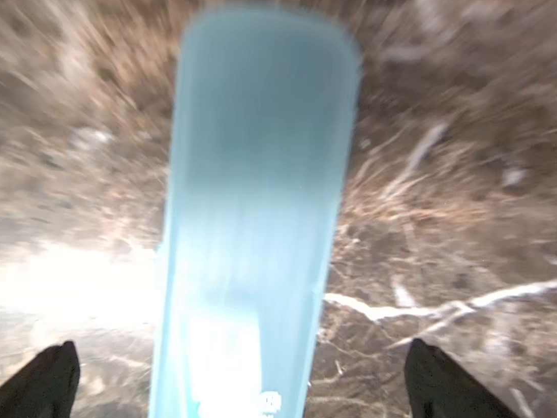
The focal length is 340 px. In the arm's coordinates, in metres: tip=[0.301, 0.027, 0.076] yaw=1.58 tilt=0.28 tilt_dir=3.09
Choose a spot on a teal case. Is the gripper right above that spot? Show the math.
Teal case: pixel (267, 67)
Going straight down, the gripper lands at: (237, 260)
Error right in the image ~ 0.013 m
Error up in the image ~ 0.078 m
Image right, in the arm's axes = (cos(yaw), sin(yaw)) = (cos(1.58), sin(1.58)) = (-0.009, 1.000)
Image up, in the arm's axes = (-sin(yaw), cos(yaw)) = (-1.000, -0.009)
Move = error right * image right + error up * image up = 0.013 * (-0.009, 1.000) + 0.078 * (-1.000, -0.009) = (-0.078, 0.012) m
Goal = tip + move = (0.301, 0.027) + (-0.078, 0.012) = (0.223, 0.039) m
Distance to move = sqrt((-0.078)**2 + 0.012**2) = 0.079 m
Lined up (within 0.02 m)? 0.079 >= 0.02, so no
